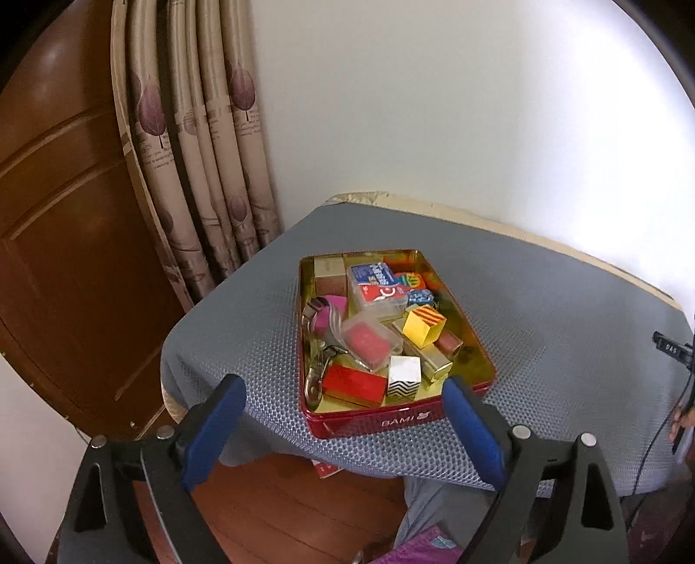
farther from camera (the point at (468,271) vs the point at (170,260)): point at (170,260)
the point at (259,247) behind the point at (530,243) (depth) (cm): 42.3
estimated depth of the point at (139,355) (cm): 73.8
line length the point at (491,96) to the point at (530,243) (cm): 36.7
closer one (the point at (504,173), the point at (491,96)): point at (491,96)
